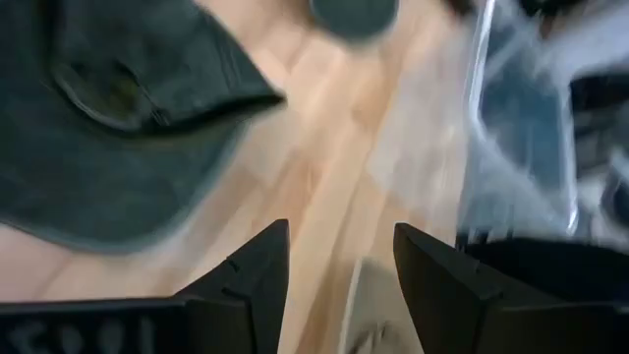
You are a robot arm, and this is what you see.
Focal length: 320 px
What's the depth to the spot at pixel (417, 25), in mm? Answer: 519 mm
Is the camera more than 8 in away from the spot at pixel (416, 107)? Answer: Yes
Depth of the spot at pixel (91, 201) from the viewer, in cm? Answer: 19 cm
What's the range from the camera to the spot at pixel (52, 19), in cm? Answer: 19 cm
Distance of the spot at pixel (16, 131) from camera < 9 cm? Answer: No
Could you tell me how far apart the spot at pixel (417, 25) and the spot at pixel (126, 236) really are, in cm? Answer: 52 cm
